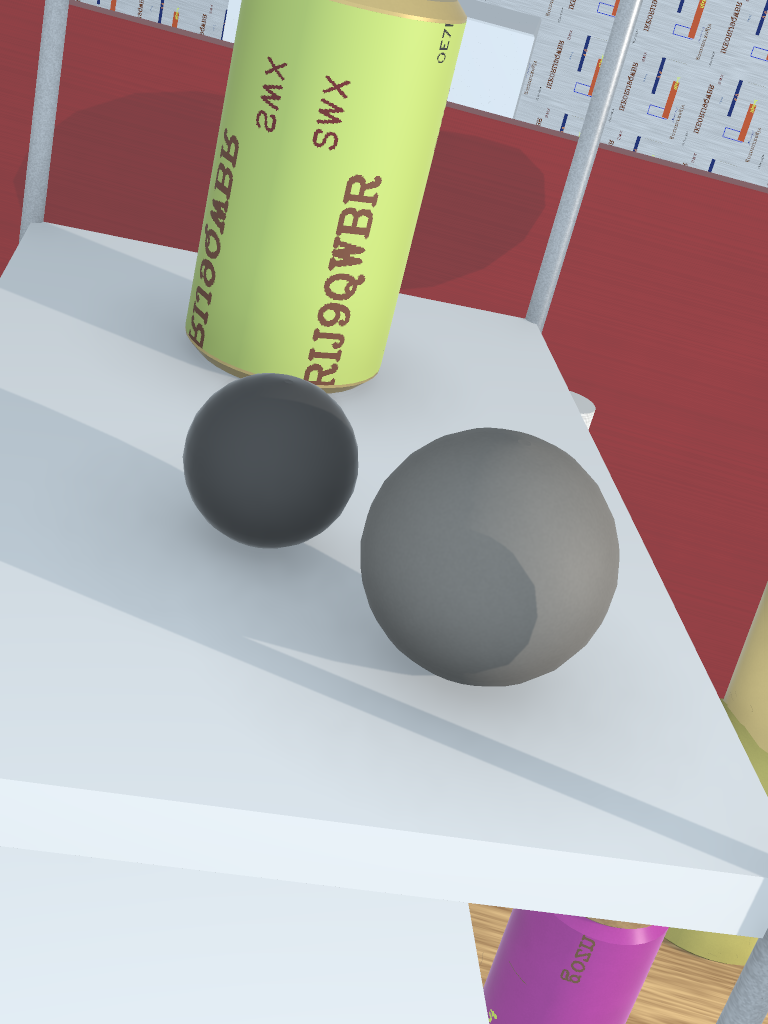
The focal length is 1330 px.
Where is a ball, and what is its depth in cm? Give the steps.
Position in the image: (489, 557)
Endpoints: (361, 557), (619, 557)
Size in pixels = 619 − 361 = 258 px
Real size ≈ 5.5 cm
Distance = focal length × real size ÷ size in pixels = 1330 × 5.5 ÷ 258 = 28.4 cm
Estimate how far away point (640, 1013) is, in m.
0.734
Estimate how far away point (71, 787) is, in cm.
24.0
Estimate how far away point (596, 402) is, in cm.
92.2
